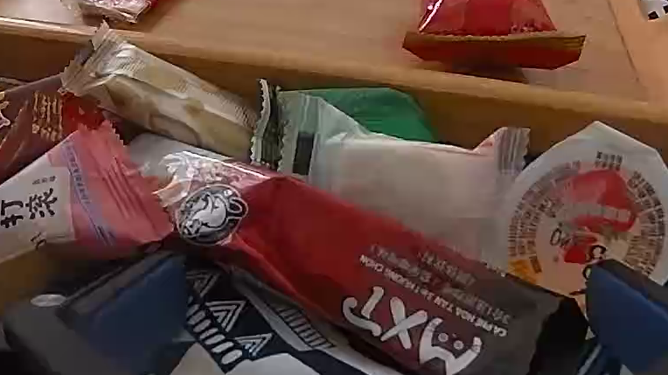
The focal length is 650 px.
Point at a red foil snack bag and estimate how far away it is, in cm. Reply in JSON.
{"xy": [451, 321], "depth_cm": 13.8}
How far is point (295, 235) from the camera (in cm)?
15.2
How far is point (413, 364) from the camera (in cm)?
13.6
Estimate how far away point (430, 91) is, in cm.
20.1
